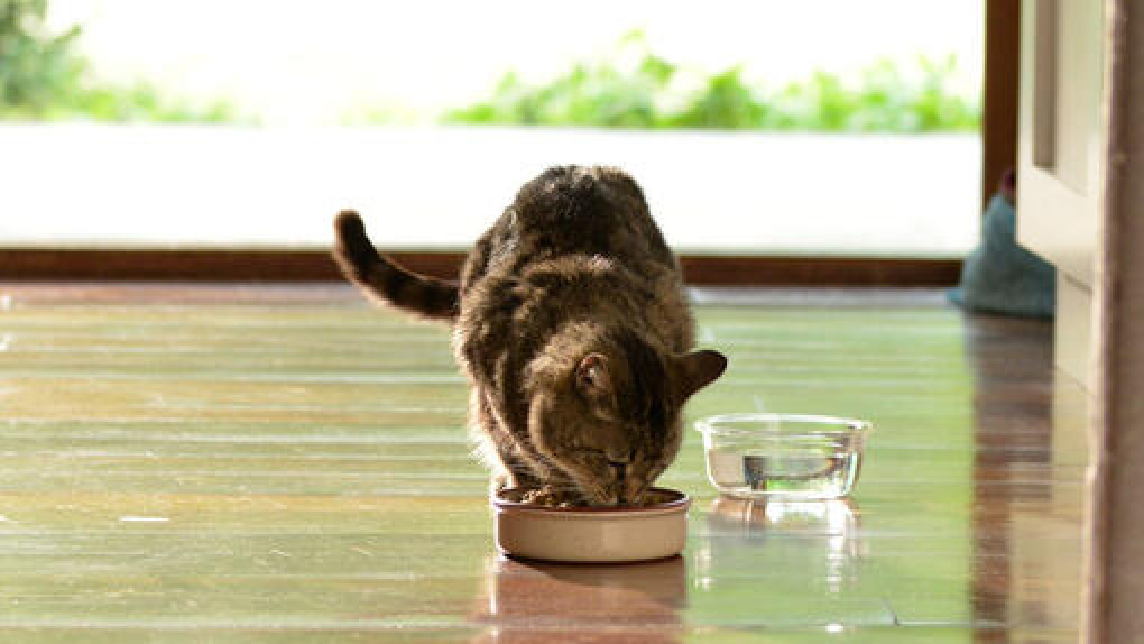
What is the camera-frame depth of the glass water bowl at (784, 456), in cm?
448.8
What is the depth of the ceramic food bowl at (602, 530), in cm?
379.4
